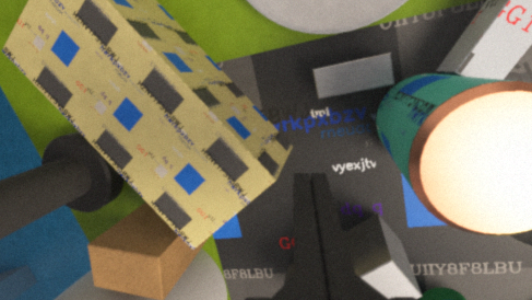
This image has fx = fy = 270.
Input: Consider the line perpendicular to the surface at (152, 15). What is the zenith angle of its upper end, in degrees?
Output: 90°
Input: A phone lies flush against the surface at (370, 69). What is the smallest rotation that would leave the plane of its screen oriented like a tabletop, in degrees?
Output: 0°
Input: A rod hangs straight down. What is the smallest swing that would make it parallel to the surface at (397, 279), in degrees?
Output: 89°
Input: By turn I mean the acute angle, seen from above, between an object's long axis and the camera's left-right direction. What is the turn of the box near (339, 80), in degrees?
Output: 13°
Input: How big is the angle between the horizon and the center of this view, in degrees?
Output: 67°
